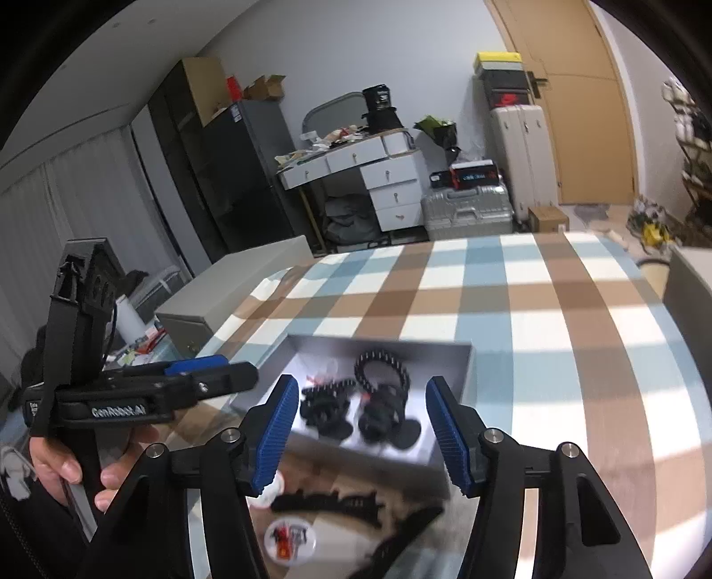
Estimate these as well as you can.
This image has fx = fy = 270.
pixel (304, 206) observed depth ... 208.2 cm
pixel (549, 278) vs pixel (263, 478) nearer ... pixel (263, 478)
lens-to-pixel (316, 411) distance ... 21.6 cm
